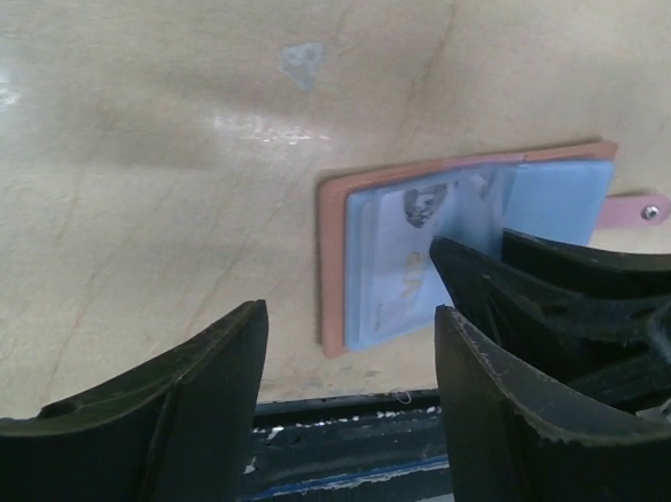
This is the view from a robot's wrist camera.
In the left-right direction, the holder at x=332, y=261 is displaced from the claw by 12 mm to the left.
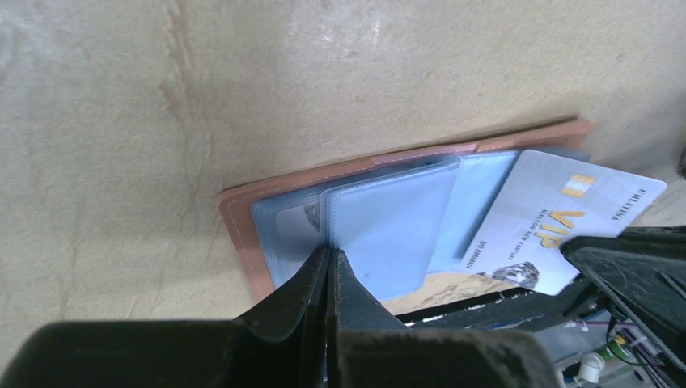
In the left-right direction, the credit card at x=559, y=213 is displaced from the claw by 103 mm to the right.
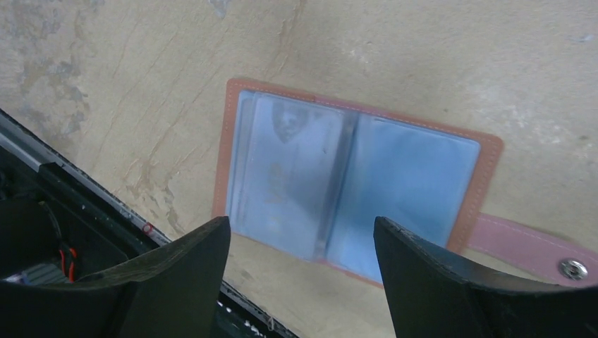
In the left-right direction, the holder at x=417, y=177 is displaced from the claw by 63 mm to the right.
